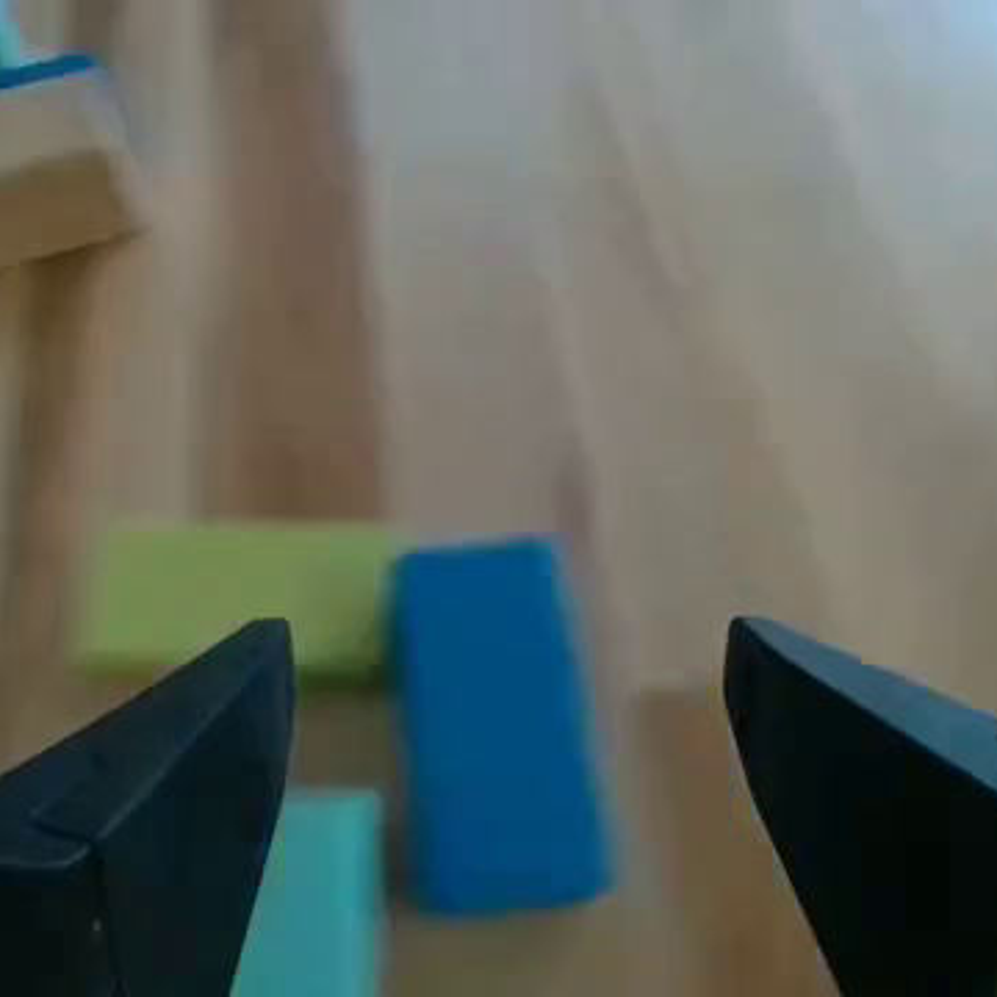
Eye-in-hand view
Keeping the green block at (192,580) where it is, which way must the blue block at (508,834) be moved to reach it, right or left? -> Left.
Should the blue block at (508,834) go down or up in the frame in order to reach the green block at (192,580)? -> Up.
